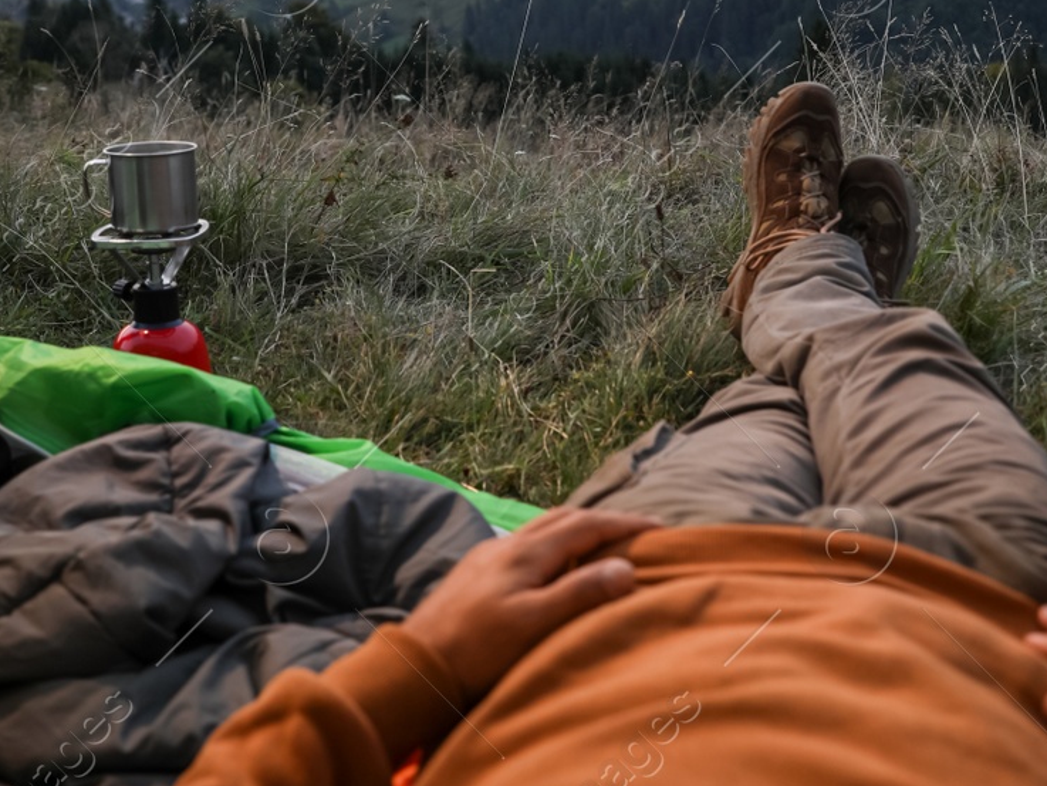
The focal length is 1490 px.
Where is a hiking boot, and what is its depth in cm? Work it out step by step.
Pixel: (787, 182)
Edges: (736, 330), (818, 85)
Size in the image = √((818 − 736)² + (330 − 85)²) = 258 px
Physical size ≈ 29.0 cm
Depth = focal length × physical size ÷ size in the image = 1490 × 29.0 ÷ 258 = 167.5 cm
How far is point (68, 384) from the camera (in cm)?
140.1
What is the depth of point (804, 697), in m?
0.790
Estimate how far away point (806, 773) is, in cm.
75.7
